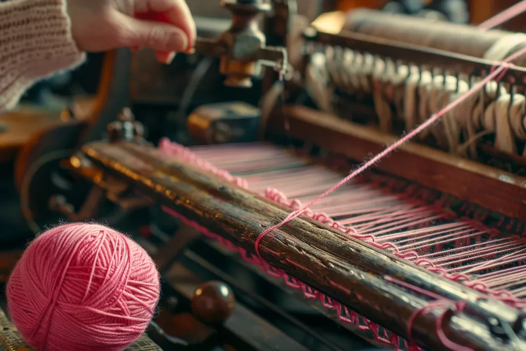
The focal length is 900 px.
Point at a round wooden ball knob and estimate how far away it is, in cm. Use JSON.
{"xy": [213, 302], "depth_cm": 64.1}
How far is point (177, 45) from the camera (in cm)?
67.7
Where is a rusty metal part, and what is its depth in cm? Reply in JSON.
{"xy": [224, 123], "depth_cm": 83.4}
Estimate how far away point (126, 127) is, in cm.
80.7
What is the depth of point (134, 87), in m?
0.928
